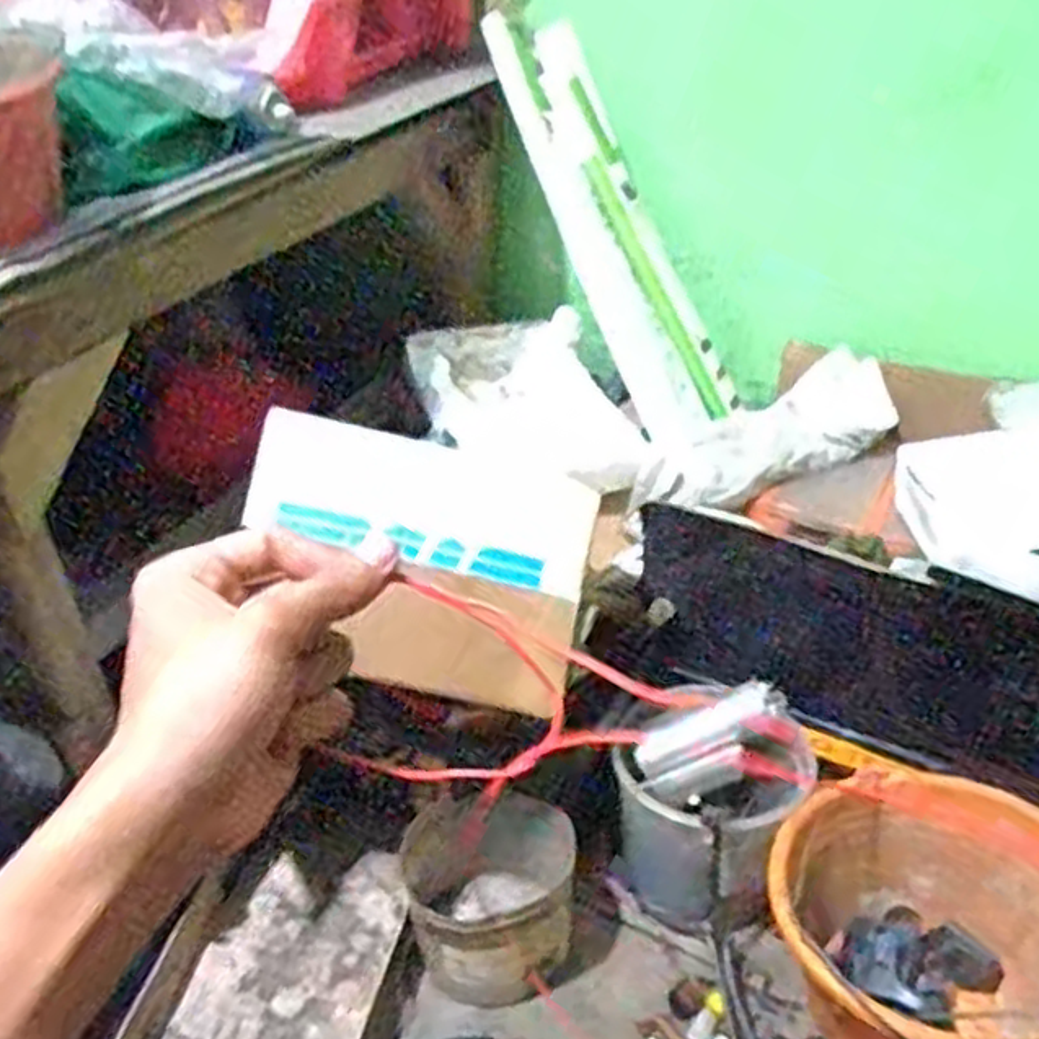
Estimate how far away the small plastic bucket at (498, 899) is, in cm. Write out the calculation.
Opposite edges: (506, 793), (506, 1006)
True span: about 19.2 cm
Apparent span = 1006 - 793 = 213 px
Focal length: about 1010 px
Depth = focal length * true span / apparent span = 1010 * 19.2 / 213 = 91.0 cm
